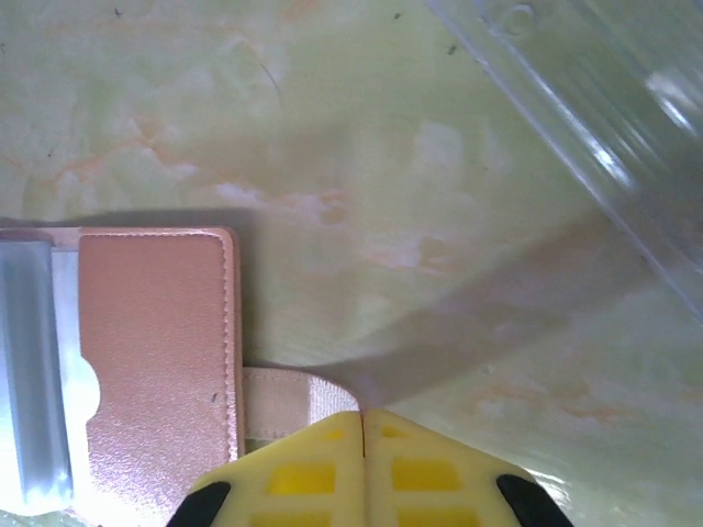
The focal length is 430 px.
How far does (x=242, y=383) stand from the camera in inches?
4.91

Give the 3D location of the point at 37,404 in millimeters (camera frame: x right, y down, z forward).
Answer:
(-106, 47, 142)

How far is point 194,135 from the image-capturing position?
5.08 inches

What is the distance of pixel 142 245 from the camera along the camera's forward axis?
12.6 cm

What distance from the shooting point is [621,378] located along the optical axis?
9.8 cm

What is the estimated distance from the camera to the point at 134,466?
133mm

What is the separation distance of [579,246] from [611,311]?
0.054ft

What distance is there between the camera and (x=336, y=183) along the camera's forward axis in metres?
0.116

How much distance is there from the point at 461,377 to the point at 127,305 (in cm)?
9.9

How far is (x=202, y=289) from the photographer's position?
0.399 feet

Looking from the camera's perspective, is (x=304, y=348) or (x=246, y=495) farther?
(x=304, y=348)

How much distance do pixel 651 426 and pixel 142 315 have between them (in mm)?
137

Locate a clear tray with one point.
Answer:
(582, 121)

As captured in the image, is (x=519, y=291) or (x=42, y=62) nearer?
(x=519, y=291)

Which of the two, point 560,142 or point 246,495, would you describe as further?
point 560,142

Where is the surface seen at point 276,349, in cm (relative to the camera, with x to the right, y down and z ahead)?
(-2.3, 2.5, 12.6)

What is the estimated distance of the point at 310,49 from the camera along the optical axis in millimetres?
115

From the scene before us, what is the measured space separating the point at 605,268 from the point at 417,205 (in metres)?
0.046
